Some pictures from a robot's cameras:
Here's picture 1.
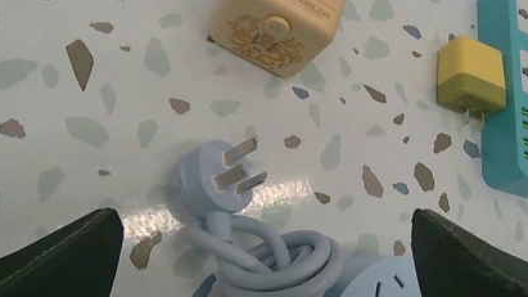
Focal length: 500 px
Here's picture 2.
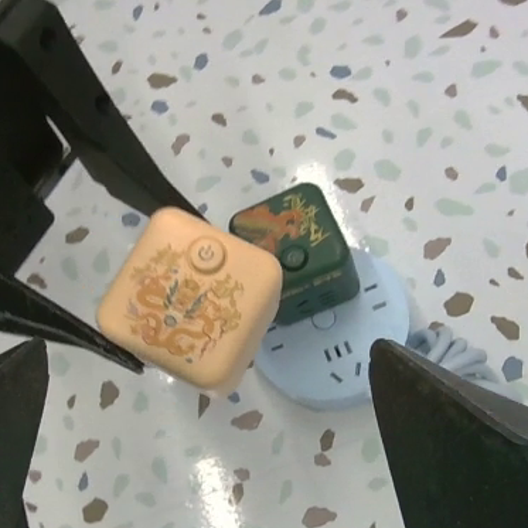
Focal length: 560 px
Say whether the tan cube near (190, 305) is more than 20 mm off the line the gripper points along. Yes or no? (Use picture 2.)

yes

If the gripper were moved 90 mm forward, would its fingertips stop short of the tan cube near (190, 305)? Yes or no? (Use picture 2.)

no

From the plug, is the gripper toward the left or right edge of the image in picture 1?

right

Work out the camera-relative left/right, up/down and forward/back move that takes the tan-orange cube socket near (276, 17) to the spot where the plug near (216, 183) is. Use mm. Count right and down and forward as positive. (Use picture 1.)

[-28, 79, -12]

